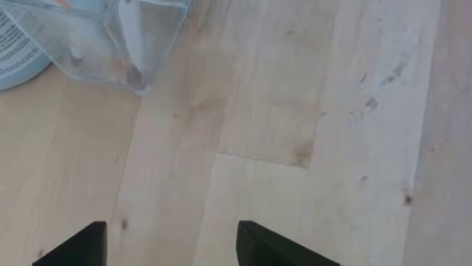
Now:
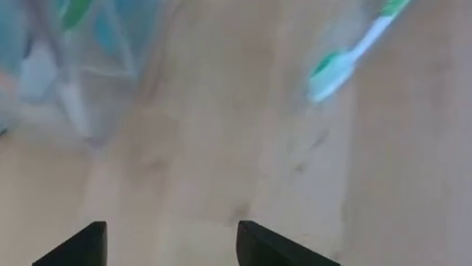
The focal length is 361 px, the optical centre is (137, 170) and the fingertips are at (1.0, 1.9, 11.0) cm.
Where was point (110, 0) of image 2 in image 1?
out of view
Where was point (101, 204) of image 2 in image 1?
[147, 147]
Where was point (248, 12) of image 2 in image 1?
out of view
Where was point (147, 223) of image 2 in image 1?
[196, 167]
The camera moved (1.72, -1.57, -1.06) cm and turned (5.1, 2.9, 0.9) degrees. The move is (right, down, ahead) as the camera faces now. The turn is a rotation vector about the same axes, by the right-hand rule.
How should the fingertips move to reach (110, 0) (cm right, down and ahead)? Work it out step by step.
Same point in image 1: out of view, so can't triangulate
Estimated depth ≈ 17.9 cm
Right of the camera = (x − centre x) × depth ÷ focal length = (110 − 137) × 17.9 ÷ 361 = -1.3 cm
Down from the camera = (y − centre y) × depth ÷ focal length = (0 − 170) × 17.9 ÷ 361 = -8.4 cm
Offset = (right, down, depth) − fingertips = (-1.3, -8.4, 17.9) − (1.0, 1.9, 11.0) = (-2.3, -10.3, 6.9) cm
Between the fingers? no
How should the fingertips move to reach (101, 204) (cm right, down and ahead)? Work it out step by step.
Same point in image 1: (147, 147)
Lens distortion: small
Without the rotation = (147, 147) rotated by (-5.1, -2.9, -0.9) degrees = (129, 179)
Parallax in x = 129 − 101 = 28 px
Pixels from centre = 129 − 137 = -8 px
Depth = (focal length × move right − pixels from centre × move ahead) ÷ parallax = (361 × 1.72 − (-8) × (-1.06)) ÷ 28 = (620.92 − 8.48) ÷ 28 = 612.44 ÷ 28 = 21.9 cm
Right of the camera = (x − centre x) × depth ÷ focal length = (101 − 137) × 21.9 ÷ 361 = -2.2 cm
Down from the camera = (y − centre y) × depth ÷ focal length = (204 − 170) × 21.9 ÷ 361 = 2.1 cm
Offset = (right, down, depth) − fingertips = (-2.2, 2.1, 21.9) − (1.0, 1.9, 11.0) = (-3.2, 0.2, 10.9) cm
Between the fingers? no
